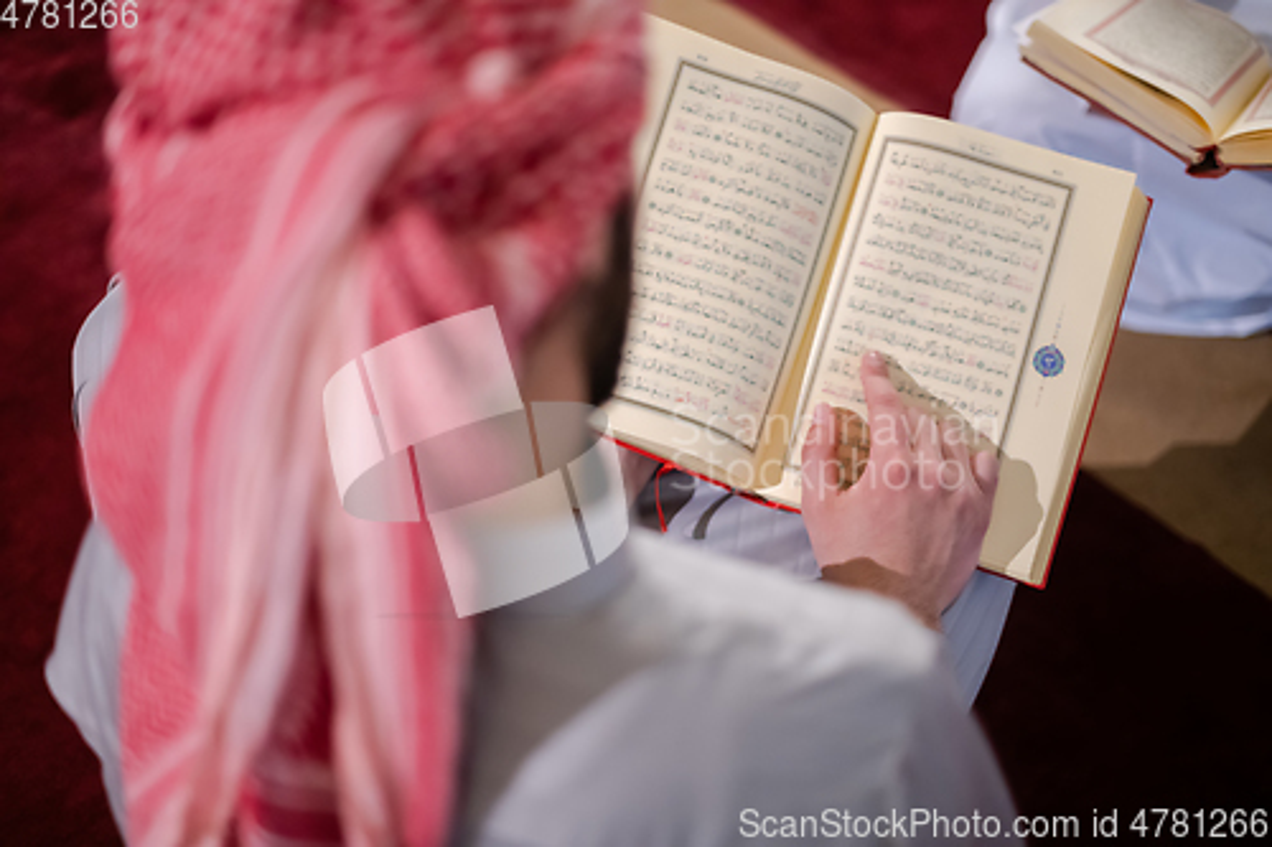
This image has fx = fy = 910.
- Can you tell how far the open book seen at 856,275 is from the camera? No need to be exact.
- Estimated at 51 centimeters.
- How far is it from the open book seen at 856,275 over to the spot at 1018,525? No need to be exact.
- Roughly 16 centimeters in a straight line.
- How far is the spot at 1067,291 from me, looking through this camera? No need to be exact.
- I'd estimate 50 centimeters.
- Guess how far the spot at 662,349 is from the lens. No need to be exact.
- Maybe 49 centimeters.
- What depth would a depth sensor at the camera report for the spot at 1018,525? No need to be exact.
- About 49 centimeters from the camera.
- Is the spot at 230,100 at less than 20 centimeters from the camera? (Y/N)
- N
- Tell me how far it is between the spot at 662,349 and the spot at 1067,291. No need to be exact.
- It comes to 23 centimeters.
